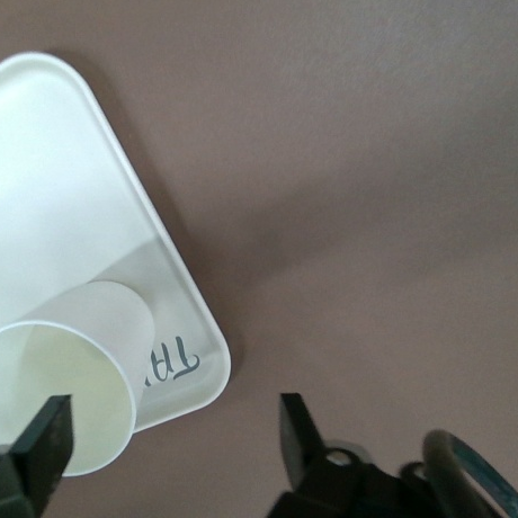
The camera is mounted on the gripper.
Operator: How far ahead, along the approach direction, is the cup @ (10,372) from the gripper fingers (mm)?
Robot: 54 mm.
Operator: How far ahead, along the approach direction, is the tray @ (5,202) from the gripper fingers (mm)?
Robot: 100 mm.
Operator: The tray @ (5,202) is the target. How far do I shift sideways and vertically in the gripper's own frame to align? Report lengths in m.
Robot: 0.10 m left and 0.08 m up.
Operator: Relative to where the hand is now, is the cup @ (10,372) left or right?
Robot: Left.
